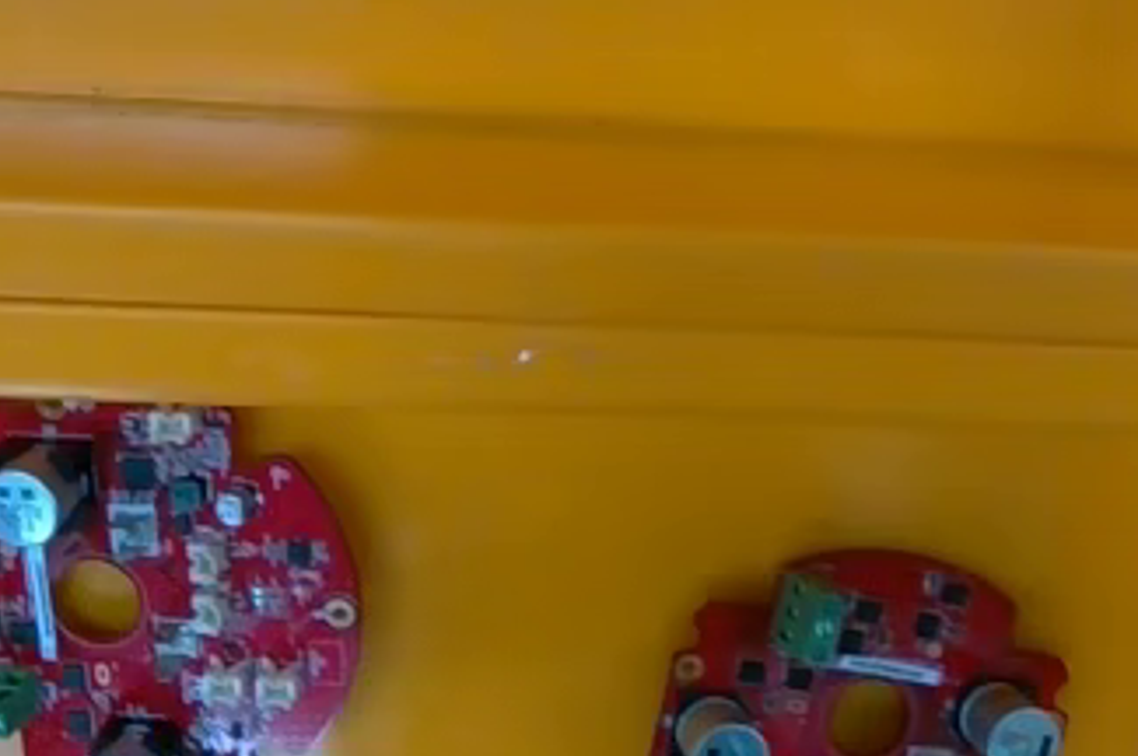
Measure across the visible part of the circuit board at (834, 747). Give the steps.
True span ≈ 8.4 cm
Opposite edges: (653, 747), (1059, 747)
Span in pixels = 1059 − 653 = 406 px
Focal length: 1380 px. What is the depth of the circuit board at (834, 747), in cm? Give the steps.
Distance from the camera = focal length × true span / span in pixels = 1380 × 8.4 / 406 = 28.6 cm
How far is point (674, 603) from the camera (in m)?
0.292
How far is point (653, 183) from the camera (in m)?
0.229
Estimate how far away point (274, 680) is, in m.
0.272
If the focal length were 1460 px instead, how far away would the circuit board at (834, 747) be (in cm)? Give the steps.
Distance from the camera = focal length × true span / span in pixels = 1460 × 8.4 / 406 = 30.2 cm
